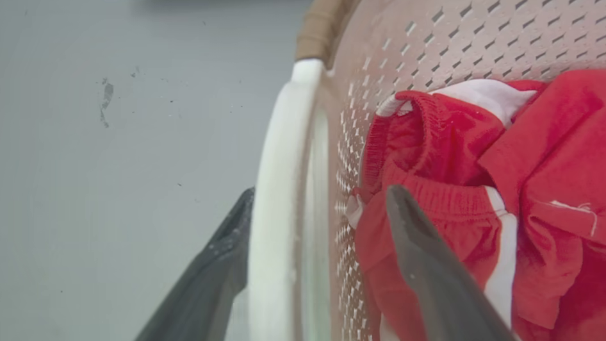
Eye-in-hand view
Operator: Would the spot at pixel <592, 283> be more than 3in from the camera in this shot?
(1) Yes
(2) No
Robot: 1
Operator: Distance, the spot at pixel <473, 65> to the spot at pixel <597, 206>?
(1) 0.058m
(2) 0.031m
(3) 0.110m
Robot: 3
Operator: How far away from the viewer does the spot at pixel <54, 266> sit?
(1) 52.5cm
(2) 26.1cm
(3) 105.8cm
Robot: 2
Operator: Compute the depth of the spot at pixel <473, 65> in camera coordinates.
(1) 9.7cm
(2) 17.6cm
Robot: 2
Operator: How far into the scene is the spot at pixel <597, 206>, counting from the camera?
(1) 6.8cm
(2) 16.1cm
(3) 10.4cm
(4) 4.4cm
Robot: 2
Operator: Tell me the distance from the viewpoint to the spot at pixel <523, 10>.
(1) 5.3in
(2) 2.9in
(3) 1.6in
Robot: 1
